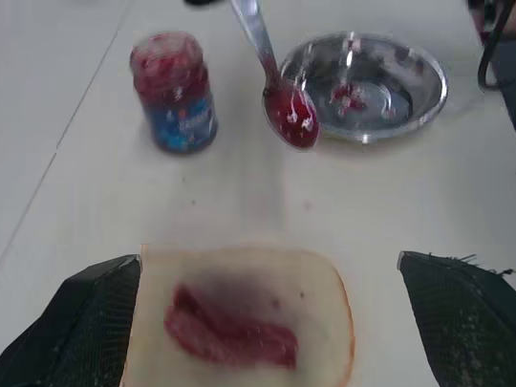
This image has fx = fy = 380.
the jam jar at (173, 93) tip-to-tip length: 0.091 metres
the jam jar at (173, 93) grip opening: 0.051 metres
